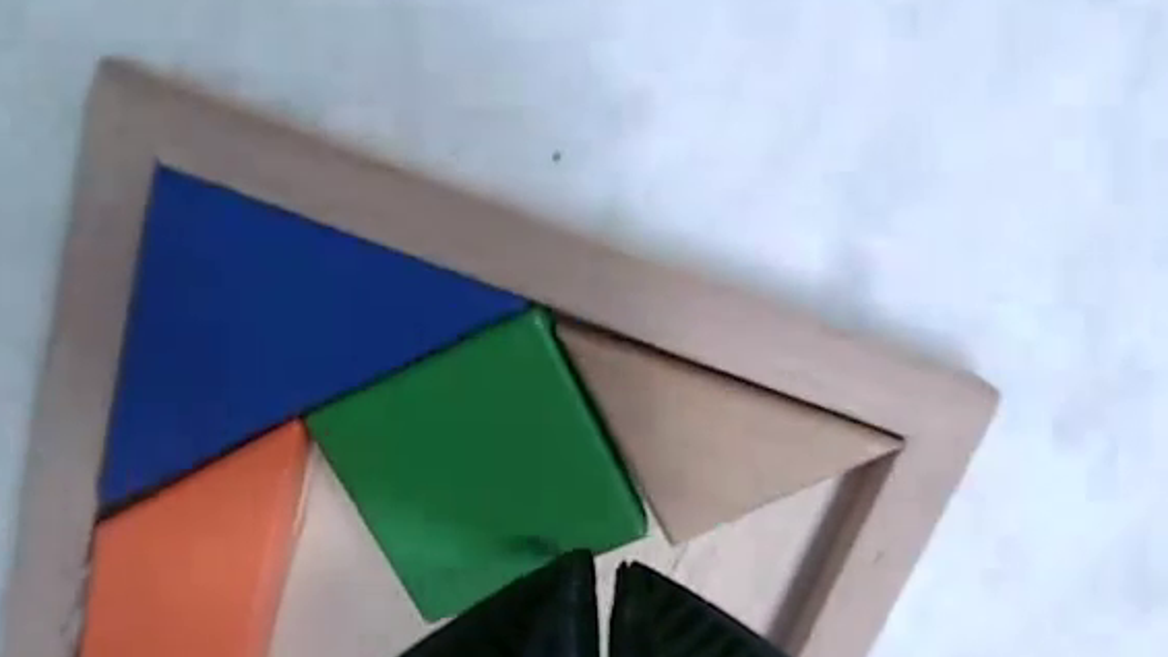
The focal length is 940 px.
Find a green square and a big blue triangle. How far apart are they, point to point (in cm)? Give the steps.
Green square: at (478, 465), depth ≈ 12.6 cm
Big blue triangle: at (251, 333), depth ≈ 12.2 cm
Difference in the image plane ≈ 3.3 cm
Depth difference = 12.6 - 12.2 = 0.4 cm
Distance = √(difference in the image plane² + depth difference²) = √(3.3² + 0.4²) = 3.3 cm
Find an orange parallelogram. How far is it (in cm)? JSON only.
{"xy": [176, 604], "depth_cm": 13.5}
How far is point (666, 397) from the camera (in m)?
0.12
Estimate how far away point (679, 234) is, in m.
0.12
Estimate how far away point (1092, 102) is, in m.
0.12
